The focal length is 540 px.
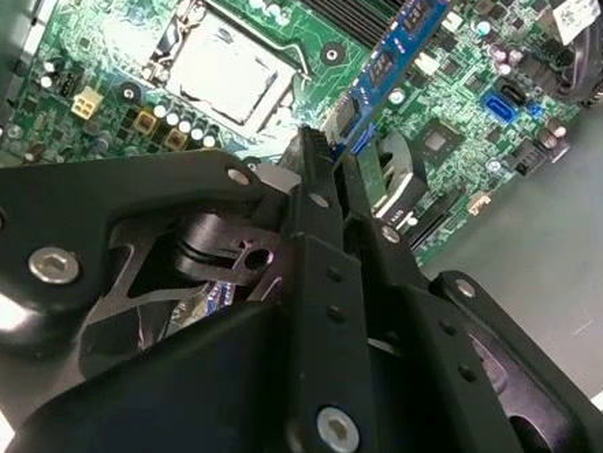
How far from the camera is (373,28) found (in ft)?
0.84

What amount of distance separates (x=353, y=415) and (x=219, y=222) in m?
0.05

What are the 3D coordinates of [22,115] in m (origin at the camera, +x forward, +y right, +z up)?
(0.284, -0.151, 0.060)

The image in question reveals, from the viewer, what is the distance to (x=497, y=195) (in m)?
0.30

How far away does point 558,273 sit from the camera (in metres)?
0.24

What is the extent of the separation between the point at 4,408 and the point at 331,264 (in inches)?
2.19

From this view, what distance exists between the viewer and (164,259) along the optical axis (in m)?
0.11

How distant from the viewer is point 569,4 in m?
0.18

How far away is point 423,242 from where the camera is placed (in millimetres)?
318

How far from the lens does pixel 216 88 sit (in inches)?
10.50

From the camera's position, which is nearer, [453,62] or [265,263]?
[265,263]

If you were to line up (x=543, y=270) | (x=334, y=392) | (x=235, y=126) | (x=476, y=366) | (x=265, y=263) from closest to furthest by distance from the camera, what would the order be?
(x=334, y=392) → (x=476, y=366) → (x=265, y=263) → (x=543, y=270) → (x=235, y=126)

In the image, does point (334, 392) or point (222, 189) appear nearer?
point (334, 392)

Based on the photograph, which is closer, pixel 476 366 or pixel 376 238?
pixel 476 366

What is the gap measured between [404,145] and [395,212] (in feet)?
0.11

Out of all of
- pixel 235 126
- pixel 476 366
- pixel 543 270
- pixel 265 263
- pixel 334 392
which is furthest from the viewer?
pixel 235 126

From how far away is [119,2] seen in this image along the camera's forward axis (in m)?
0.25

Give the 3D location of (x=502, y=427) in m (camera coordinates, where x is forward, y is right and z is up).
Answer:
(0.082, 0.029, -0.029)

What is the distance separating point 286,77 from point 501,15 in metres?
0.10

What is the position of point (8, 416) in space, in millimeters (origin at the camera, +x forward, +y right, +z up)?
(64, -35, -23)

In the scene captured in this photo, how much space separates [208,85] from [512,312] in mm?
181

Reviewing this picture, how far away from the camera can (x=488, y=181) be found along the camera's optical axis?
298 millimetres

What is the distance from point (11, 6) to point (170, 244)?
187mm
